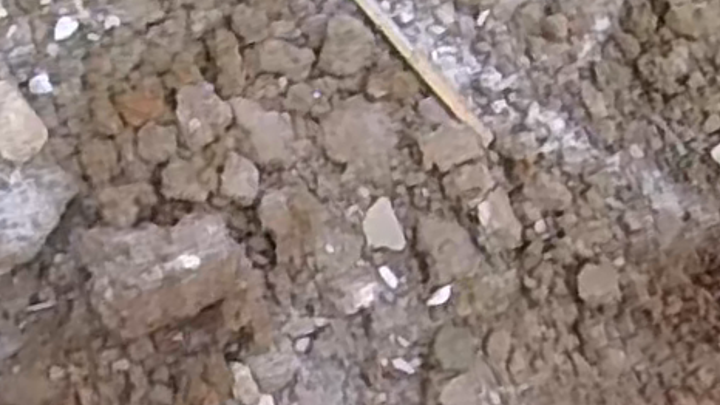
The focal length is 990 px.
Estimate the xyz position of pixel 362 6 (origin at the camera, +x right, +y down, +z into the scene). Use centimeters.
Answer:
(0.1, -11.8, 58.6)

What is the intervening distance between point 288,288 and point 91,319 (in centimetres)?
10.9

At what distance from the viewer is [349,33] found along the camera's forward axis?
1.905 ft

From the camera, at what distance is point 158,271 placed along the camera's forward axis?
0.503 meters

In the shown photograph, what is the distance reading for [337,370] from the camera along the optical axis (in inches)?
21.80

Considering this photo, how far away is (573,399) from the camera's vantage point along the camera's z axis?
1.876 ft

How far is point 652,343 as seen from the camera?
58.9cm

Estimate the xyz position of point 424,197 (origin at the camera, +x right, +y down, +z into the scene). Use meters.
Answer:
(0.037, -0.004, 0.574)

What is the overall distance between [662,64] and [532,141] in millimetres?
96

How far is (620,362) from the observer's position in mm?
583

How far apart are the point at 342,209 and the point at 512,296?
0.109 m

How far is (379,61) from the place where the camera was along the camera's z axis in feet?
1.976

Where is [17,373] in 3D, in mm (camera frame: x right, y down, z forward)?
(-185, 91, 541)

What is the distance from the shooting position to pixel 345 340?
55.9 centimetres

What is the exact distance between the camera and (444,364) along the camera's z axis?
0.550m
